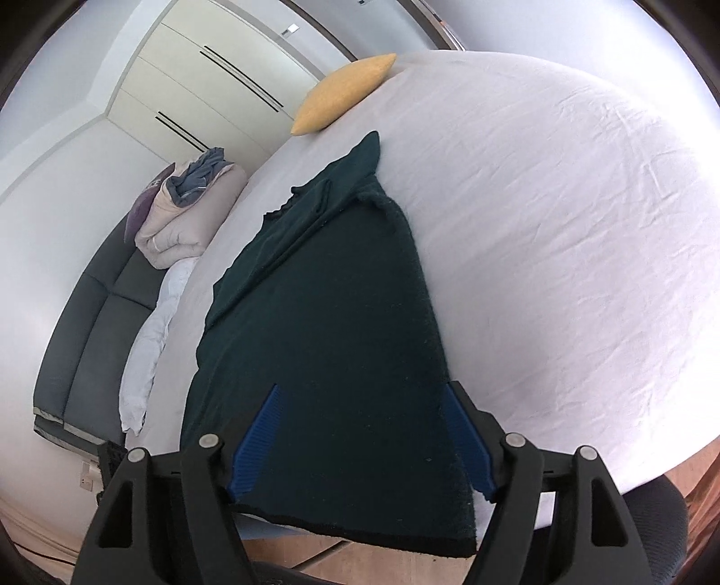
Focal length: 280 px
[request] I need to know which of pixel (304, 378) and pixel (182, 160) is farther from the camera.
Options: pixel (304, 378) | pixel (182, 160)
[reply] pixel (182, 160)
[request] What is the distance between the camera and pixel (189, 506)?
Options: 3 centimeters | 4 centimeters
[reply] 4 centimeters
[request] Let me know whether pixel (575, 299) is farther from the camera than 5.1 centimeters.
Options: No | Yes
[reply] Yes
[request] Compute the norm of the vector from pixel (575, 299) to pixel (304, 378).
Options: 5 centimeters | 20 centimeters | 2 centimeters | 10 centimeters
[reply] 20 centimeters
